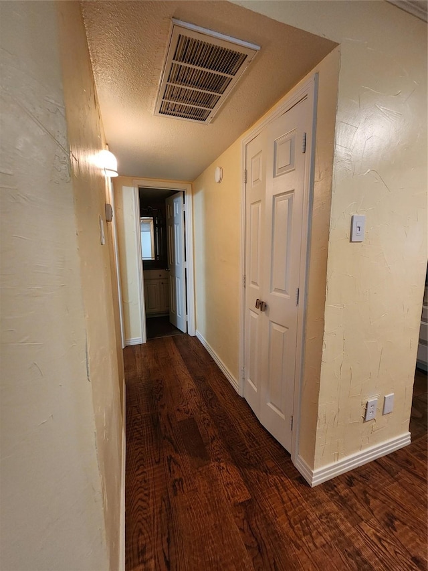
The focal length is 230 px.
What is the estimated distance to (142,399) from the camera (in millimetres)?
2051

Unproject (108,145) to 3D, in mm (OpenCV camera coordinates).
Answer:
(-900, -1187, 1973)

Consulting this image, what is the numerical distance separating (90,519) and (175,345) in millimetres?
2497

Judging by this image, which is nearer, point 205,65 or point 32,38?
point 32,38

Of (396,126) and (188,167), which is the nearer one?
(396,126)

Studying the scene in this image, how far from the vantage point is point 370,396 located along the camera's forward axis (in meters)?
1.38

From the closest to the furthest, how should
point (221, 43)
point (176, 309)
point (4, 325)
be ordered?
point (4, 325) → point (221, 43) → point (176, 309)

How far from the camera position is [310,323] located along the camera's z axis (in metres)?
1.24

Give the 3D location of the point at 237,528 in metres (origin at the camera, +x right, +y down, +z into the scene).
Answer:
(0.11, 1.15, 1.10)

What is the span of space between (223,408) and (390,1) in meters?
2.54

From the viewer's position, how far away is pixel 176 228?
11.3ft

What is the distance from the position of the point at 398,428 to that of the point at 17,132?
230cm

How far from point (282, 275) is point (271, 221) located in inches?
13.8

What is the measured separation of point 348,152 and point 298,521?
70.0 inches

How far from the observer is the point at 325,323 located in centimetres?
117

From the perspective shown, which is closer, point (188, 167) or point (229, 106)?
point (229, 106)

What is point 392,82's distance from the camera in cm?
112

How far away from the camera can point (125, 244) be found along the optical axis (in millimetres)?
2951

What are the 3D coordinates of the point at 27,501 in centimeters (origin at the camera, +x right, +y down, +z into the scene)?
(-43, 50, 54)

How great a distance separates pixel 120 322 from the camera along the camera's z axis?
2.64 meters

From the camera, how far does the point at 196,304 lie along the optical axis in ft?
11.2

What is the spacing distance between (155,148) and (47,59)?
166cm

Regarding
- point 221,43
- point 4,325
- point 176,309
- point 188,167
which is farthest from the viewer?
point 176,309
